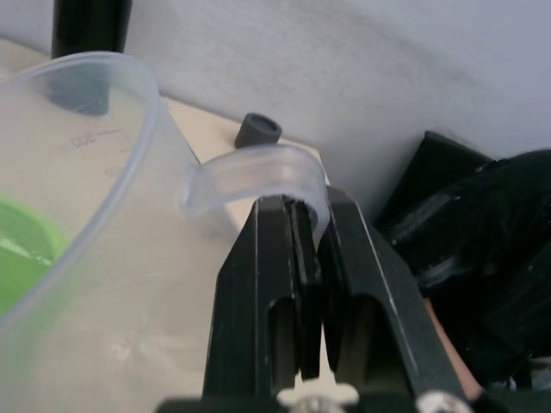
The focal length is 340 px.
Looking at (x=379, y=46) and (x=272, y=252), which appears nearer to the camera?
(x=272, y=252)

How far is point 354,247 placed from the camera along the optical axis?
0.064 metres

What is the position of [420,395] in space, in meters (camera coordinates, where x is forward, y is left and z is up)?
(0.053, -0.023, -0.031)

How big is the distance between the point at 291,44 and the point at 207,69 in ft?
0.517

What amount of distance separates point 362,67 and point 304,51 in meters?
0.130

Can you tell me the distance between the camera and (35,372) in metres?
0.171

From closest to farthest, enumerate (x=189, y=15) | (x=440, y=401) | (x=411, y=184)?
(x=440, y=401)
(x=189, y=15)
(x=411, y=184)

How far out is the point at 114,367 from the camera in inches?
7.24

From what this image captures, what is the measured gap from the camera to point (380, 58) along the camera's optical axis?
0.661 m

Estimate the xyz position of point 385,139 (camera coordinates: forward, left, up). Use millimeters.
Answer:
(787, -257, 151)

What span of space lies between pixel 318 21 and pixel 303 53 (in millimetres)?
58

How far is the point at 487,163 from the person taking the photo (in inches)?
31.52

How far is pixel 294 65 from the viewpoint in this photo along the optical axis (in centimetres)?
63.3

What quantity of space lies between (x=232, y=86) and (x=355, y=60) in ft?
0.805

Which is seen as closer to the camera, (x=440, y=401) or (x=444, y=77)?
(x=440, y=401)

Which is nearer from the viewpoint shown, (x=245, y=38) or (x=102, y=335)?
(x=102, y=335)

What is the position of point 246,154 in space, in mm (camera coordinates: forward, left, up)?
(84, 7, 13)

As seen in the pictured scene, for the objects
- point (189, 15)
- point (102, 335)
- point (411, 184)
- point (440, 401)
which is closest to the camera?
point (440, 401)

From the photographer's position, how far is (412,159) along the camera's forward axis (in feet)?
2.664

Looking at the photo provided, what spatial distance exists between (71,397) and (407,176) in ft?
2.629

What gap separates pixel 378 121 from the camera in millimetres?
756

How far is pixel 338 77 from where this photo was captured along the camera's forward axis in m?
0.668

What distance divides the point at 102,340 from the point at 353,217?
0.575 ft
